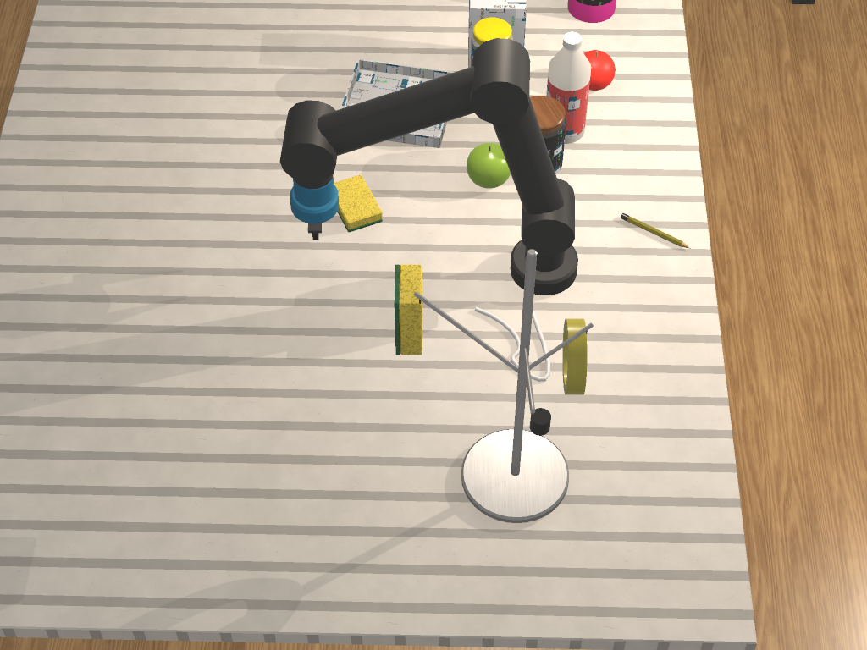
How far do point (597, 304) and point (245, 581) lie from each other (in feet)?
2.314

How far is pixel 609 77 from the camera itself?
2.645 metres

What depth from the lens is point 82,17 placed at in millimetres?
2804

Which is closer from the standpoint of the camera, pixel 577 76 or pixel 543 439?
pixel 543 439

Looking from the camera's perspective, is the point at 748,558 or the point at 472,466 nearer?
the point at 472,466

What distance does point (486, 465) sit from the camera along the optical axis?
7.172ft

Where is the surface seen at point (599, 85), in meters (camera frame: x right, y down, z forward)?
(0.286, -0.415, 2.648)

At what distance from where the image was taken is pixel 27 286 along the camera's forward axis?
2.409m

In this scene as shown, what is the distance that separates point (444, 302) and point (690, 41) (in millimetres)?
1638

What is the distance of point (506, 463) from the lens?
2.188m

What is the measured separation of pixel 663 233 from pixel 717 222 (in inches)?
37.86

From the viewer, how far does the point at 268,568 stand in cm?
209.9

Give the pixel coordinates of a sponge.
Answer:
(408, 310)

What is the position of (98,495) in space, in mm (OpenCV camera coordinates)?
(-474, 242, 2172)

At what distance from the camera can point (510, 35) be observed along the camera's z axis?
2.560 m

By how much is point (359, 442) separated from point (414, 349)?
225 millimetres

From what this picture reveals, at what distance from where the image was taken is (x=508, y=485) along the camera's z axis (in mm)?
2165

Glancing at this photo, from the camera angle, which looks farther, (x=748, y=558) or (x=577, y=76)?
(x=748, y=558)

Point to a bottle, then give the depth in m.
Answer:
(571, 85), 2.497 m
